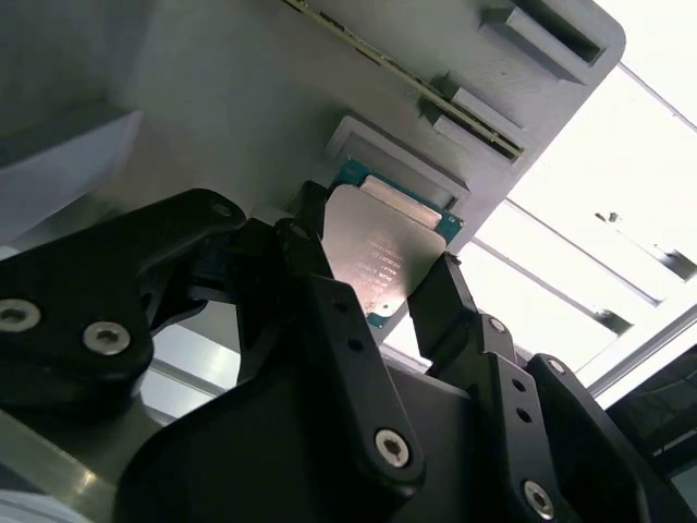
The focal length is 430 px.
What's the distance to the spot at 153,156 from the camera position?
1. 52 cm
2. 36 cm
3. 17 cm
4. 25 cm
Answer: 3. 17 cm
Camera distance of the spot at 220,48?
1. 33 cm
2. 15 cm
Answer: 2. 15 cm
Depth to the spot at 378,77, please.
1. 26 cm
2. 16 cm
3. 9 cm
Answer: 2. 16 cm
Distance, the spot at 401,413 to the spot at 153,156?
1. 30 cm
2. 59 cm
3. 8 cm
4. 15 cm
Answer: 4. 15 cm
